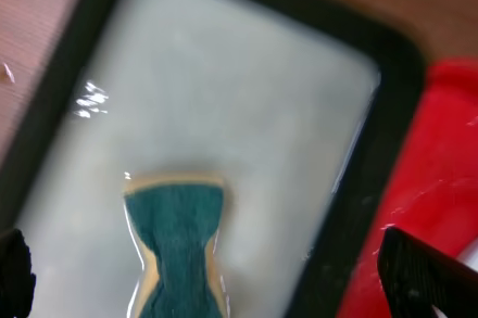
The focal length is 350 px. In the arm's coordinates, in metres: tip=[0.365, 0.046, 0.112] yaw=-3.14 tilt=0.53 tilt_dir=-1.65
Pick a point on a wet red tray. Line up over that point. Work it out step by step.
Wet red tray: pixel (470, 181)
Where the gripper would land: (194, 201)
Gap right in the image ≈ 0.178 m
Gap up in the image ≈ 0.008 m
Image right, in the arm's axes = (cos(yaw), sin(yaw)) = (cos(-3.14), sin(-3.14)) = (-1.000, -0.002)
Image up, in the arm's axes = (-sin(yaw), cos(yaw)) = (0.002, -1.000)
Move = gap right · image right + gap up · image up = 0.178 · (-1.000, -0.002) + 0.008 · (0.002, -1.000) = (-0.178, -0.008) m
Target = tip + move = (0.365, 0.046) + (-0.178, -0.008) = (0.187, 0.038) m
Distance to move = √((-0.178)² + (-0.008)²) = 0.178 m
Lined up already (within 0.02 m)? 0.178 ≥ 0.02, so no
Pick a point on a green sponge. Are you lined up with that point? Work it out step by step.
Green sponge: pixel (174, 203)
Where the gripper would land: (194, 201)
Gap right in the image ≈ -0.011 m
Gap up in the image ≈ -0.001 m
Image right, in the arm's axes = (cos(yaw), sin(yaw)) = (cos(-3.14), sin(-3.14)) = (-1.000, -0.002)
Image up, in the arm's axes = (-sin(yaw), cos(yaw)) = (0.002, -1.000)
Move = gap right · image right + gap up · image up = -0.011 · (-1.000, -0.002) + (-0.001) · (0.002, -1.000) = (0.011, 0.001) m
Target = tip + move = (0.365, 0.046) + (0.011, 0.001) = (0.376, 0.047) m
Distance to move = √(0.011² + 0.001²) = 0.011 m
Lined up (within 0.02 m)? 0.011 < 0.02, so yes
